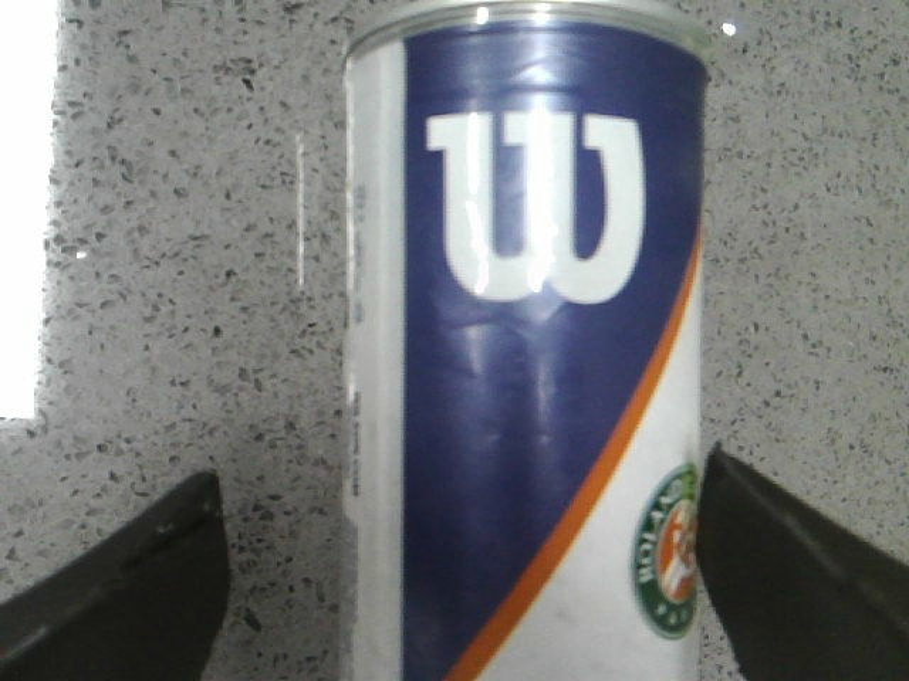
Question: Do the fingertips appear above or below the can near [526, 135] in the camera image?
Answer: below

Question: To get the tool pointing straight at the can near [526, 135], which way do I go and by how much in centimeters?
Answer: right by 0.8 cm, up by 6.1 cm

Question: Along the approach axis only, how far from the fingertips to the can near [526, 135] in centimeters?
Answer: 0.9 cm

